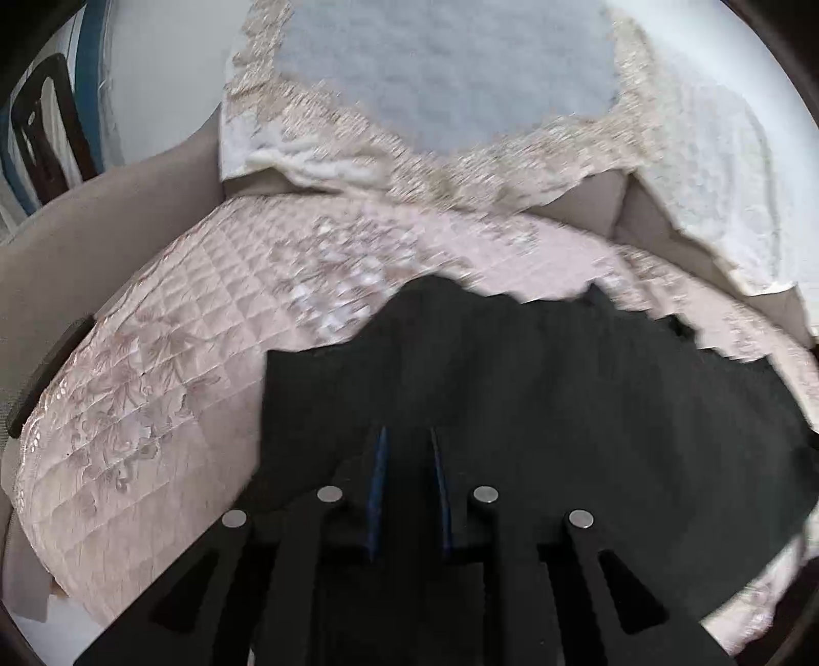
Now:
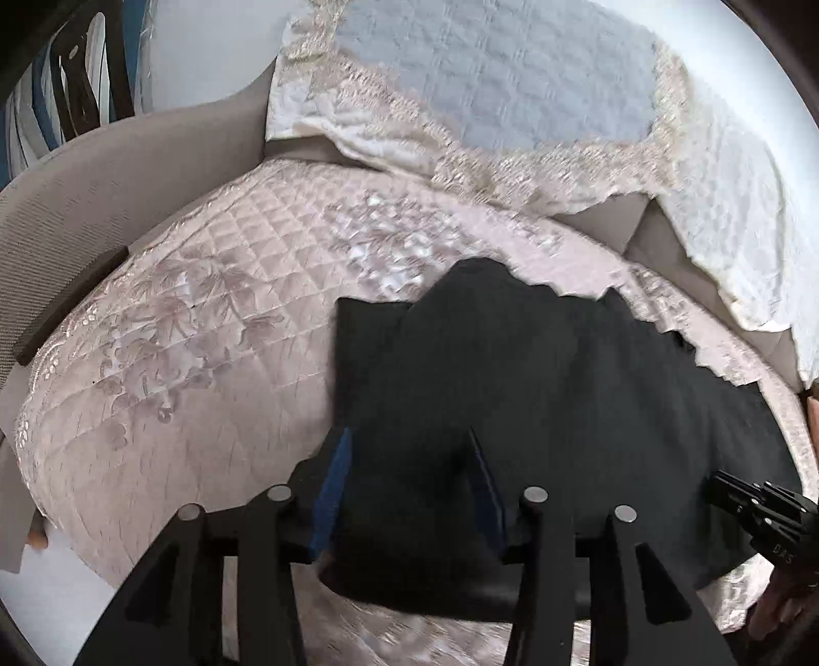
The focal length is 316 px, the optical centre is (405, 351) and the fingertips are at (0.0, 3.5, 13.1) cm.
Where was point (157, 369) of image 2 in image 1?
[114, 441]
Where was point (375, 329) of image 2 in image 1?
[307, 379]
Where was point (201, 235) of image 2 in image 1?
[154, 296]
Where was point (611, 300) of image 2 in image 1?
[592, 295]
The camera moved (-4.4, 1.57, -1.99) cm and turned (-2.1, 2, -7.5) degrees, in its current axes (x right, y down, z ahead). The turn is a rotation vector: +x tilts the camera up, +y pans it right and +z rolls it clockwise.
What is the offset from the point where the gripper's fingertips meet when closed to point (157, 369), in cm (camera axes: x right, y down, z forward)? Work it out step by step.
Same point in image 1: (114, 441)
Lens distortion: too large to triangulate
Depth ≈ 13.7 cm
Right of the camera ≈ -14.0 cm
Down from the camera ≈ 1.0 cm
From the fingertips = (right, down, depth) - fingertips = (-14.0, 1.0, 13.7) - (0.0, 3.5, 13.1) = (-14.0, -2.5, 0.6) cm
Between the fingers? no
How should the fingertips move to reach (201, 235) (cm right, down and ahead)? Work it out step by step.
Same point in image 1: (154, 296)
Lens distortion: too large to triangulate
Depth ≈ 22.8 cm
Right of the camera ≈ -18.4 cm
Down from the camera ≈ -10.4 cm
From the fingertips = (right, down, depth) - fingertips = (-18.4, -10.4, 22.8) - (0.0, 3.5, 13.1) = (-18.4, -13.9, 9.7) cm
Between the fingers? no
